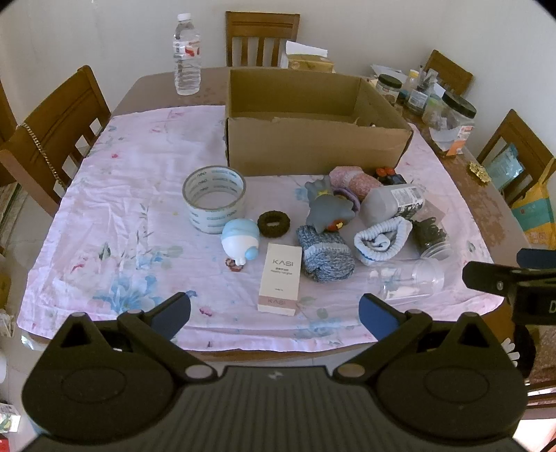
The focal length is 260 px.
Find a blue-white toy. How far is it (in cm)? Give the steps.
Pixel: (240, 233)
Endpoints: (240, 218), (240, 265)
Span in the image = 265 - 218 = 47 px
Actual span ≈ 5.3 cm
Distance from the camera = focal length × actual span / span in the image = 260 × 5.3 / 47 = 29.3 cm
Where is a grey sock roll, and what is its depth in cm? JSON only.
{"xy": [327, 259], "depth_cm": 27.1}
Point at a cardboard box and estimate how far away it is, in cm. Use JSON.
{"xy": [290, 121], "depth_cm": 31.6}
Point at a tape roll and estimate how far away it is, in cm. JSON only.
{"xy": [209, 179], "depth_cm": 35.2}
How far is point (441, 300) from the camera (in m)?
0.29
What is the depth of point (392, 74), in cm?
113.7
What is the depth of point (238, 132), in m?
0.33
